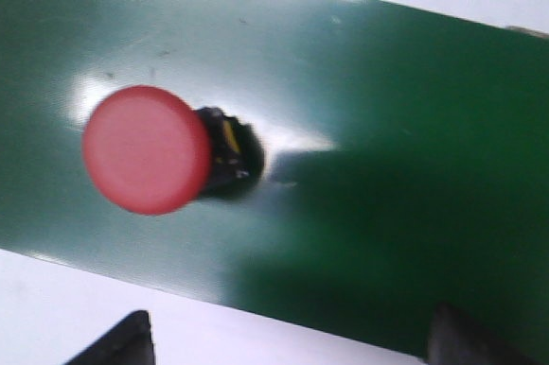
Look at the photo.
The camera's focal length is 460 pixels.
how much further forward from the fingertips to the red button
Roughly is fine. -> about 1 inch
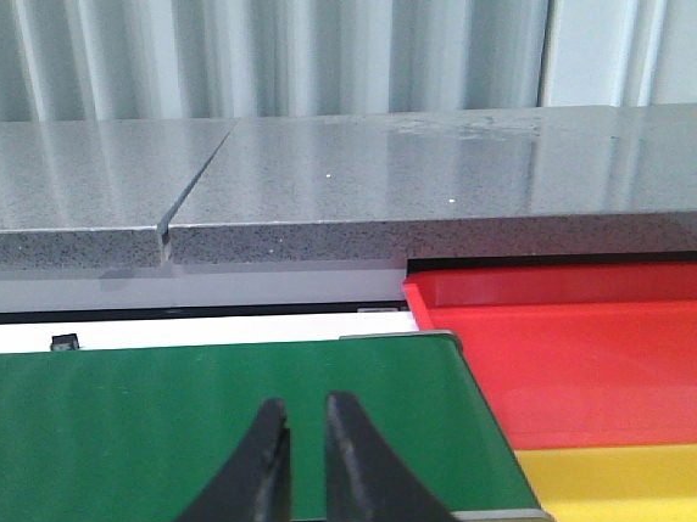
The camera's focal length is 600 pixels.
how much further forward from the fingertips to the red tray at (581, 352)
Roughly is fine. -> about 13 inches
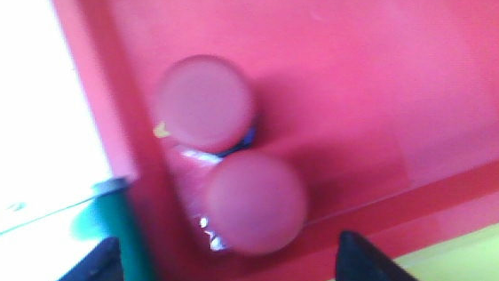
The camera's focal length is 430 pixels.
how much further forward from the fingertips to the red tray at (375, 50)
Roughly is fine. -> about 5 inches
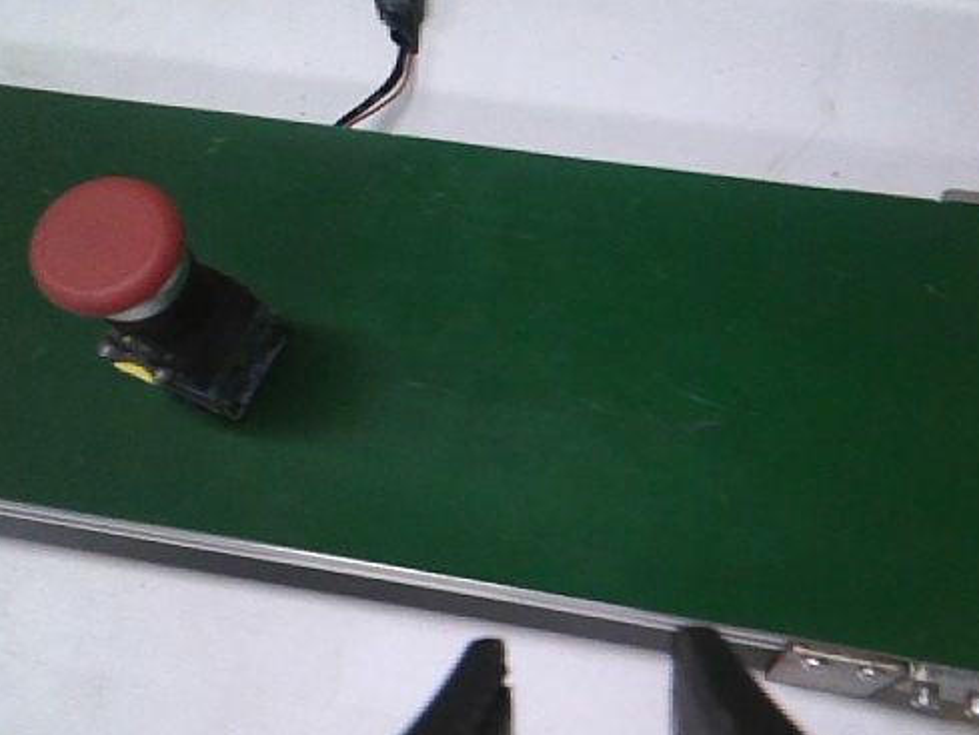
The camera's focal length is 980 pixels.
how much further forward from the fingertips to the red button
Roughly is fine. -> about 6 inches
